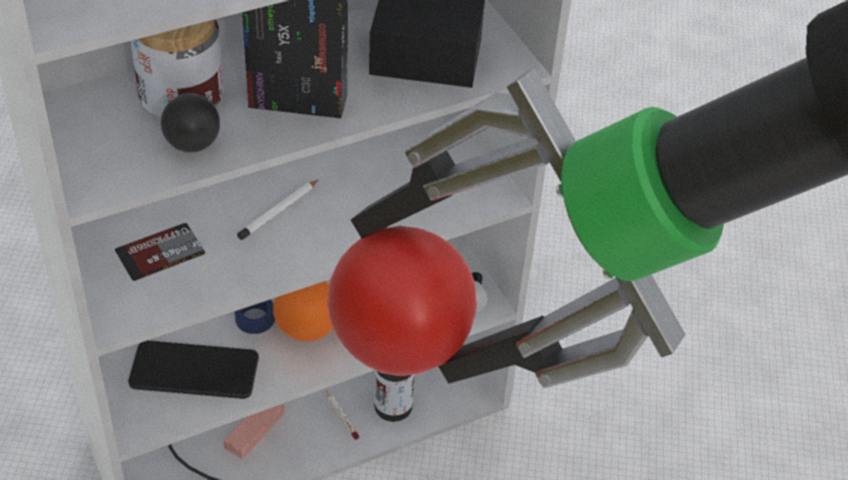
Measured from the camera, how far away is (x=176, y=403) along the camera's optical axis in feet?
5.21

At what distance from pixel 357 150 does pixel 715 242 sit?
1.16 metres

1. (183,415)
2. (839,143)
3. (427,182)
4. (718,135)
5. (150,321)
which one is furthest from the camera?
(183,415)

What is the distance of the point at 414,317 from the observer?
523 mm

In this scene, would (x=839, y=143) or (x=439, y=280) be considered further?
(x=439, y=280)

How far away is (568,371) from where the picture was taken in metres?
0.52

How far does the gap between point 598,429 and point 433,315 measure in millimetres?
1353

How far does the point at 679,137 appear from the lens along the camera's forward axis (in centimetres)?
45.6

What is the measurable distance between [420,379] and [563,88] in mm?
683

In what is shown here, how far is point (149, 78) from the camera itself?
4.302ft

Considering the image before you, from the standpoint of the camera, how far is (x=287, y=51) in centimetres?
130.6

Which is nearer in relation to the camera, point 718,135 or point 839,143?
point 839,143

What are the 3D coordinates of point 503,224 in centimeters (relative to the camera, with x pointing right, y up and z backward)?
(9.7, 1.9, -165.7)

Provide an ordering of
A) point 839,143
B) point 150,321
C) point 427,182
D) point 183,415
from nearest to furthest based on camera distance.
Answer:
point 839,143 < point 427,182 < point 150,321 < point 183,415

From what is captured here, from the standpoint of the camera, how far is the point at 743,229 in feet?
6.92

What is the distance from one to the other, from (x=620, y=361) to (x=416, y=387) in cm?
136.3

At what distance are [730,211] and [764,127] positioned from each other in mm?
35

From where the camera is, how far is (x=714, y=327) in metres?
1.97

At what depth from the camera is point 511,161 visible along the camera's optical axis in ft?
1.62

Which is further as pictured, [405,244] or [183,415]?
[183,415]

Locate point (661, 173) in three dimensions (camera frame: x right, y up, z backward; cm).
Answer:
(8.0, 2.2, -45.9)

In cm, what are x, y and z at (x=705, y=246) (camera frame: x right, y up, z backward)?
(9.7, -0.2, -47.0)

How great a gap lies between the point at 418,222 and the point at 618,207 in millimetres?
1078
